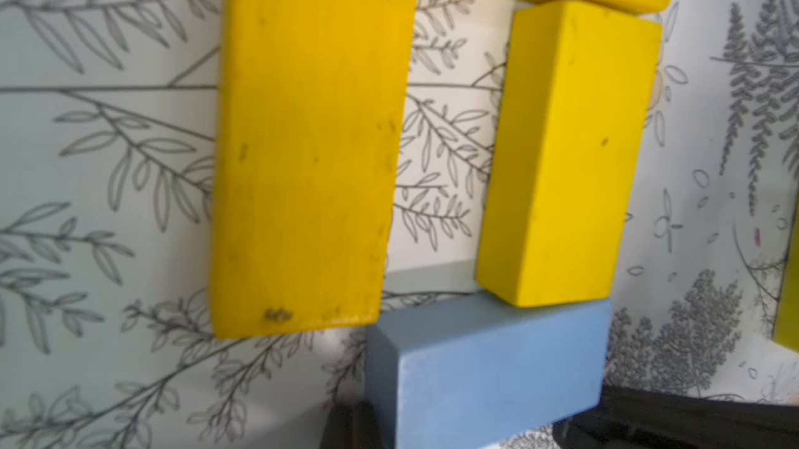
1. Camera-to-light blue block at <483, 370> range? Don't use digits.
three inches
